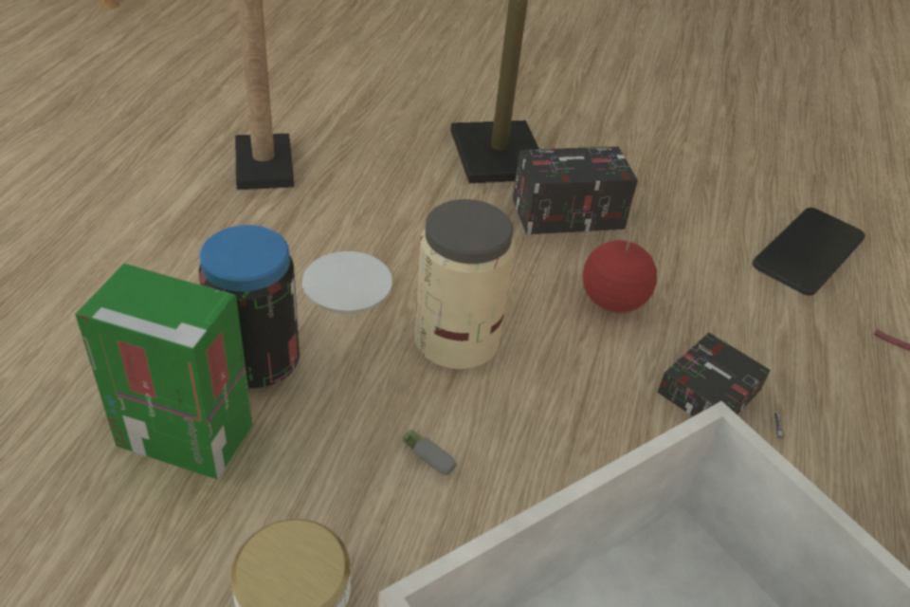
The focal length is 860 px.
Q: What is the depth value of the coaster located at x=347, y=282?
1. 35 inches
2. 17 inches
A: 1
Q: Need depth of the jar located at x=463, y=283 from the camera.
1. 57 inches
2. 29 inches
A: 2
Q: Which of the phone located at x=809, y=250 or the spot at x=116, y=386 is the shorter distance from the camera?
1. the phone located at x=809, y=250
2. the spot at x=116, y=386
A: 2
